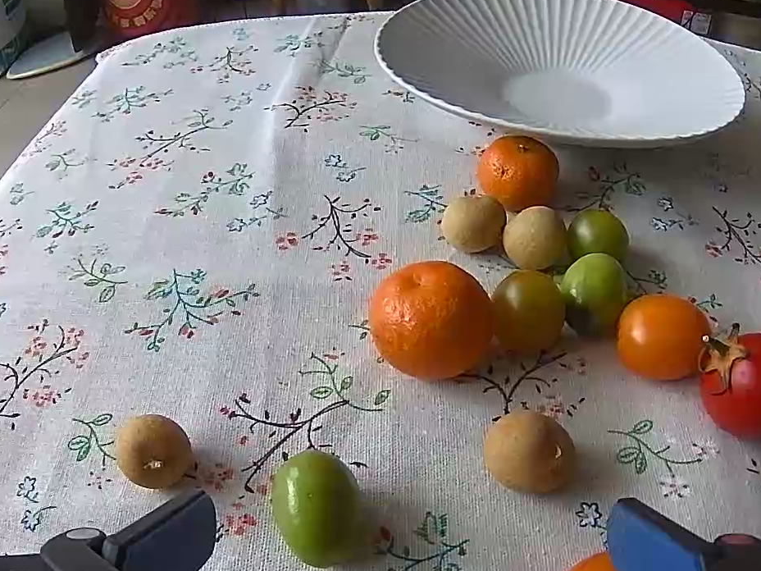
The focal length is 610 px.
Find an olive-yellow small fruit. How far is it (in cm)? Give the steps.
Location: (472, 221)
Edges: (440, 224), (503, 224)
Size in pixels = 503 - 440 = 63 px
True size ≈ 2.7 cm
Distance from the camera = focal length × true size / size in pixels = 610 × 2.7 / 63 = 26.1 cm
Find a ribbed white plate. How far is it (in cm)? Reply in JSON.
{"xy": [545, 61], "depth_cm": 35.3}
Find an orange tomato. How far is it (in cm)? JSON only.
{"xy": [659, 328], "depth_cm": 20.4}
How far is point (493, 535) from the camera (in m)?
0.185
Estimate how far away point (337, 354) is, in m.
0.229
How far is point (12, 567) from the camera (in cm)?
8.2
